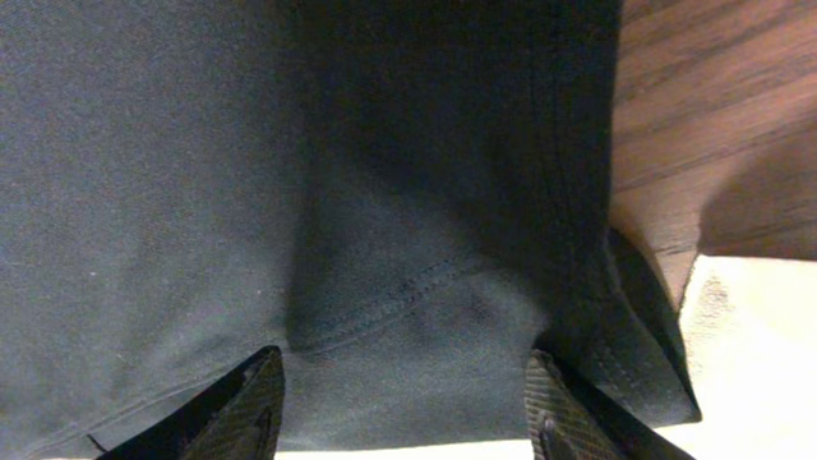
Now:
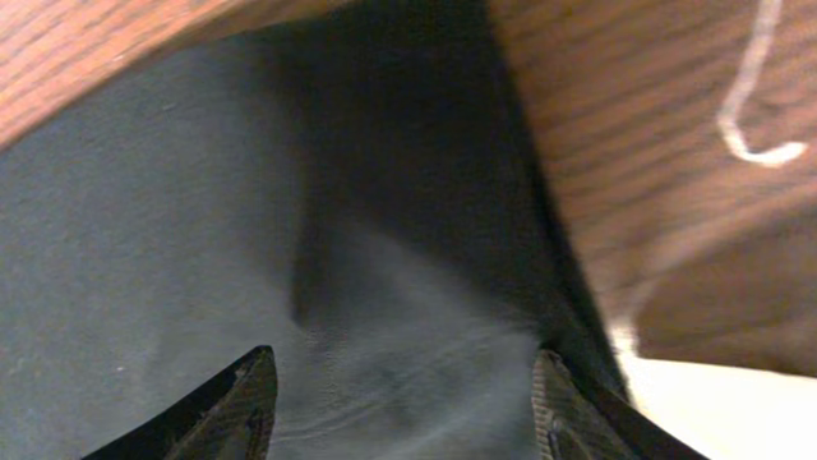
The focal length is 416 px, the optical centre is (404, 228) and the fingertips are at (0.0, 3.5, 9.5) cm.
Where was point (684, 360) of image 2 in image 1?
[755, 259]
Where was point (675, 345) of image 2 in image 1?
[744, 240]
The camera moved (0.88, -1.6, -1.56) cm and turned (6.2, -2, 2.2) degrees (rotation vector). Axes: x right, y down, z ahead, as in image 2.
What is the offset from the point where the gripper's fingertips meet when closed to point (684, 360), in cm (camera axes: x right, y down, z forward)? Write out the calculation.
Match in image 1: (755, 259)
Lens distortion: small
With the camera's turn undone = (755, 259) rotated by (-6.2, 2, -2.2) degrees = (787, 292)
Parallax in x = 787 − 684 = 103 px
Pixels from centre = 787 − 404 = 383 px
Depth = (focal length × move right − pixels from centre × move ahead) ÷ parallax = (416 × 0.88 − 383 × (-1.56)) ÷ 103 = (366.08 − (-597.48)) ÷ 103 = 963.56 ÷ 103 = 9.4 cm
Right of the camera = (x − centre x) × depth ÷ focal length = (684 − 404) × 9.4 ÷ 416 = 6.3 cm
Down from the camera = (y − centre y) × depth ÷ focal length = (360 − 228) × 9.4 ÷ 416 = 3.0 cm
From the fingertips = (right, down, depth) − fingertips = (6.3, 3.0, 9.4) − (0.0, 3.5, 9.5) = (6.3, -0.5, -0.1) cm
Would the fingertips close on that exact spot? no
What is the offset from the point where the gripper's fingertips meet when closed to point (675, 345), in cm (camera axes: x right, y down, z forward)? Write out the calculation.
Match in image 1: (744, 240)
Lens distortion: small
With the camera's turn undone = (744, 240) rotated by (-6.2, 2, -2.2) degrees = (773, 273)
Parallax in x = 773 − 675 = 98 px
Pixels from centre = 773 − 404 = 369 px
Depth = (focal length × move right − pixels from centre × move ahead) ÷ parallax = (416 × 0.88 − 369 × (-1.56)) ÷ 98 = (366.08 − (-575.64)) ÷ 98 = 941.72 ÷ 98 = 9.6 cm
Right of the camera = (x − centre x) × depth ÷ focal length = (675 − 404) × 9.6 ÷ 416 = 6.3 cm
Down from the camera = (y − centre y) × depth ÷ focal length = (345 − 228) × 9.6 ÷ 416 = 2.7 cm
From the fingertips = (right, down, depth) − fingertips = (6.3, 2.7, 9.6) − (0.0, 3.5, 9.5) = (6.3, -0.8, 0.1) cm
Would the fingertips close on that exact spot? no
